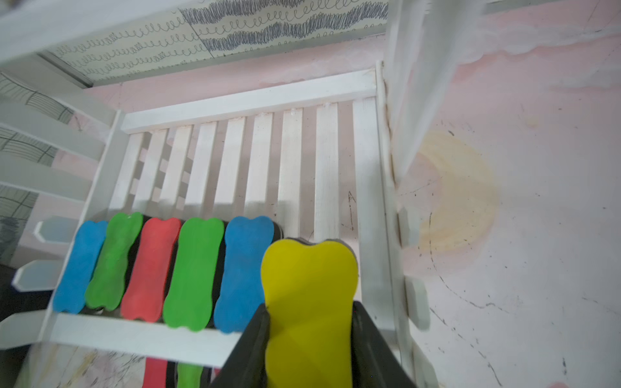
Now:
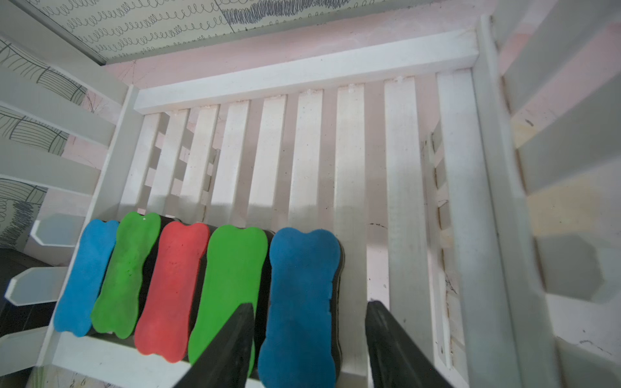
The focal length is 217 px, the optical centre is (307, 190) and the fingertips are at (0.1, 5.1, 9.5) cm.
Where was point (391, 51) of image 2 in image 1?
[319, 84]
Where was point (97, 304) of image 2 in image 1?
[90, 286]
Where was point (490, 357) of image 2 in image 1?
[375, 296]
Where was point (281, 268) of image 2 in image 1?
[232, 245]
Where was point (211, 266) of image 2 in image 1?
[181, 248]
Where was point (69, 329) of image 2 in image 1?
[65, 309]
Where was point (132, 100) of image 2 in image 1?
[119, 122]
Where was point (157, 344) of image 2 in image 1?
[139, 310]
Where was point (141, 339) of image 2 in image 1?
[126, 308]
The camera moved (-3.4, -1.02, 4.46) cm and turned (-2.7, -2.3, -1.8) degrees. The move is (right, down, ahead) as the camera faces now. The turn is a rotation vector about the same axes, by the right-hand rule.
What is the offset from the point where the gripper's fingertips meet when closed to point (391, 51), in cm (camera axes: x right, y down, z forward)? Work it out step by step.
Same point in image 1: (319, 84)
Lens distortion: small
Without the rotation = (319, 84) rotated by (2.7, 2.3, 1.8) degrees = (332, 71)
Disparity in x = 332 - 391 = -59 px
Pixels from centre = 332 - 307 = 25 px
Depth = (focal length × move right - pixels from centre × move ahead) / disparity = (217 × (-3.4) - 25 × 4.46) / (-59) = (-737.8 - 111.5) / (-59) = -849.3 / (-59) = 14.4 cm
Right of the camera ≈ 5.6 cm
Down from the camera ≈ -8.6 cm
From the fingertips = (right, down, depth) - fingertips = (5.6, -8.6, 14.4) - (0.1, 5.1, 9.5) = (5.5, -13.7, 4.9) cm
Between the fingers? no
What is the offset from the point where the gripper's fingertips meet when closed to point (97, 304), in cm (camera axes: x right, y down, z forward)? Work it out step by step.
Same point in image 1: (90, 286)
Lens distortion: small
Without the rotation = (90, 286) rotated by (2.7, 2.3, 1.8) degrees = (108, 264)
Disparity in y = 264 - 304 = -40 px
Pixels from centre = 264 - 190 = 74 px
Depth = (focal length × move down - pixels from centre × move ahead) / disparity = (217 × (-1.02) - 74 × 4.46) / (-40) = (-221.34 - 330.04) / (-40) = -551.38 / (-40) = 13.8 cm
Right of the camera ≈ -13.3 cm
Down from the camera ≈ 6.8 cm
From the fingertips = (right, down, depth) - fingertips = (-13.3, 6.8, 13.8) - (0.1, 5.1, 9.5) = (-13.4, 1.7, 4.3) cm
Between the fingers? no
